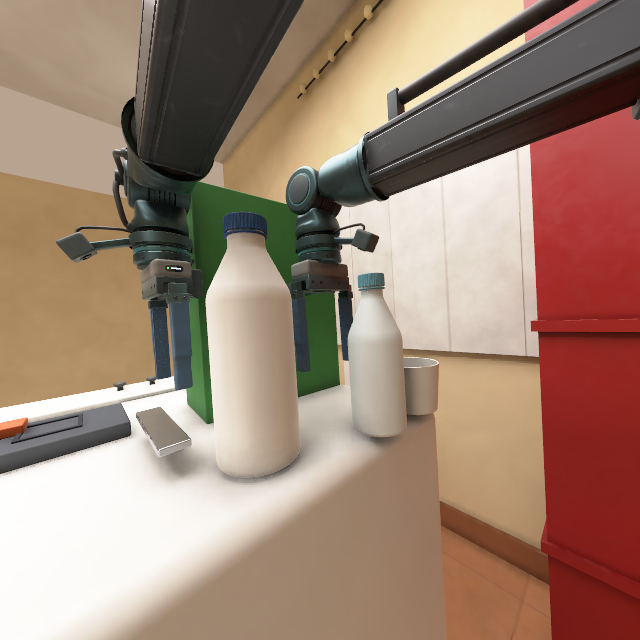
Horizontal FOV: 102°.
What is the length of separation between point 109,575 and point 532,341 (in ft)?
3.796

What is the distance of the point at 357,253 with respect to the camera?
1457 mm

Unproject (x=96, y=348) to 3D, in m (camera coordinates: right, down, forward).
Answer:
(-2.739, 0.349, 3.152)

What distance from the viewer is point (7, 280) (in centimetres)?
269.4

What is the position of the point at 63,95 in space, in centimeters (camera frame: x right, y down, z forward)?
(-184.6, -161.6, 185.1)

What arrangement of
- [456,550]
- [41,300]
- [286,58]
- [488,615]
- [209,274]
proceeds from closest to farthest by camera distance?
[209,274], [488,615], [456,550], [286,58], [41,300]

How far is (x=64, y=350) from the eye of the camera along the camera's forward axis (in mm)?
2965

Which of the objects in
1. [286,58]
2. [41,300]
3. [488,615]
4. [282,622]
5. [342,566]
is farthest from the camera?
[41,300]

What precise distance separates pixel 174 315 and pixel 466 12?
5.268 feet

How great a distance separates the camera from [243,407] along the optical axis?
0.239 metres

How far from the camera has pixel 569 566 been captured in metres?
0.524

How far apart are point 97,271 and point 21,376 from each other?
1.349m

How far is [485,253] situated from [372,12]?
4.538 ft

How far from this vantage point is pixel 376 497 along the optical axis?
299 millimetres

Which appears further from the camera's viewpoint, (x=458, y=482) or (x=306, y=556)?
(x=458, y=482)

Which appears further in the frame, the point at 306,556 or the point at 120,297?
the point at 120,297

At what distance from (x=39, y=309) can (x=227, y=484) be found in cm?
399.1

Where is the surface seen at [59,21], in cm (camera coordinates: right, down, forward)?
(-142.5, -163.3, 140.7)

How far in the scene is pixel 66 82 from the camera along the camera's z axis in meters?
1.756

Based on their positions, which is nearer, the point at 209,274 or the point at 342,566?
the point at 342,566

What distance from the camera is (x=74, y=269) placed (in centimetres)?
303.9

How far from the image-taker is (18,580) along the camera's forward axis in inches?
6.22

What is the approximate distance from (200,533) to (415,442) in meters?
0.283
